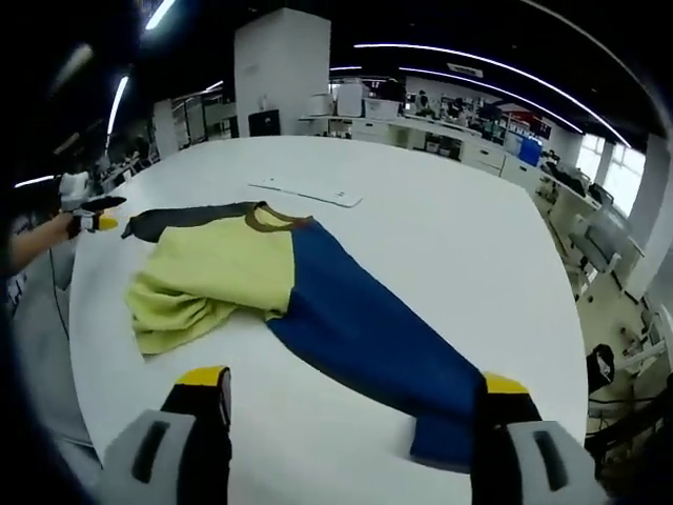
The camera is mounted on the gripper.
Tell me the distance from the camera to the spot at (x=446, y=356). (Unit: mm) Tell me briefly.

178 millimeters from the camera.

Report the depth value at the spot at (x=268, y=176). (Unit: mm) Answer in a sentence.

The depth is 520 millimeters.

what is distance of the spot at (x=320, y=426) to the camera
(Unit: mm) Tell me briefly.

145 millimeters or so.

